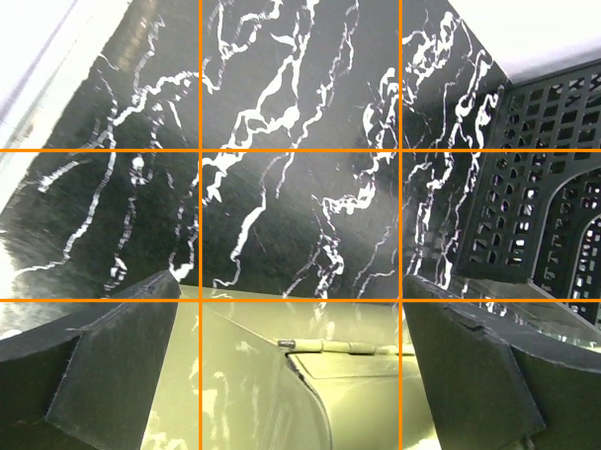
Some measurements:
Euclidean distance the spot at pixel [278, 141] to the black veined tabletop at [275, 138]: 0.4 centimetres
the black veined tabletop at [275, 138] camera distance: 32.1 centimetres
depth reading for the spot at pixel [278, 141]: 32.3 centimetres
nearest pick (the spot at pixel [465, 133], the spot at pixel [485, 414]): The spot at pixel [485, 414]
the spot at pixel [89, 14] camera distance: 24.6 centimetres
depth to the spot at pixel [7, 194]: 22.3 centimetres
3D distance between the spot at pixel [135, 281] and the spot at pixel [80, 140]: 9.9 centimetres
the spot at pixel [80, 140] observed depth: 24.4 centimetres
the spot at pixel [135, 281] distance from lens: 26.2 centimetres
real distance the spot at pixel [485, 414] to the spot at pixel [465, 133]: 43.3 centimetres
